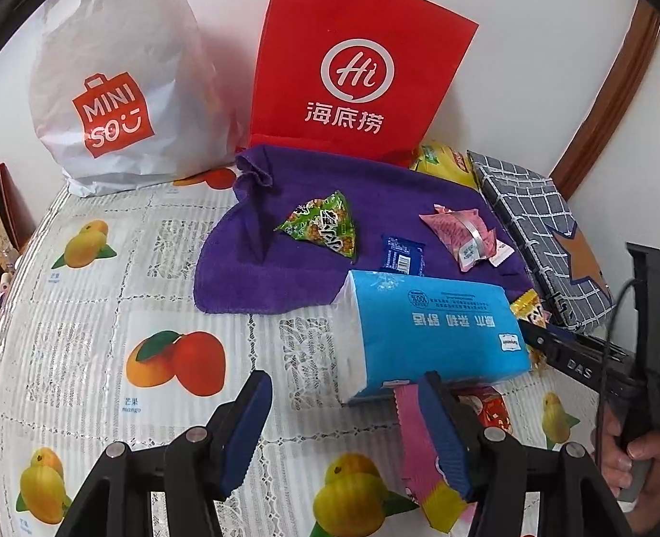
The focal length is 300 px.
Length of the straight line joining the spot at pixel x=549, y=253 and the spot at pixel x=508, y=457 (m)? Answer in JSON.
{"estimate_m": 0.461}
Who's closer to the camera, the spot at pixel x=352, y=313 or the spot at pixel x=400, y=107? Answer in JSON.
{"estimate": "spot at pixel x=352, y=313"}
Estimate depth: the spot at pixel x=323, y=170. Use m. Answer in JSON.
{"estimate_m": 0.372}
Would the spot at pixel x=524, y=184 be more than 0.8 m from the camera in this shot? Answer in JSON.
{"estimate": false}
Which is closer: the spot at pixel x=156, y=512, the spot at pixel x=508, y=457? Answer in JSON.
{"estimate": "spot at pixel x=508, y=457"}
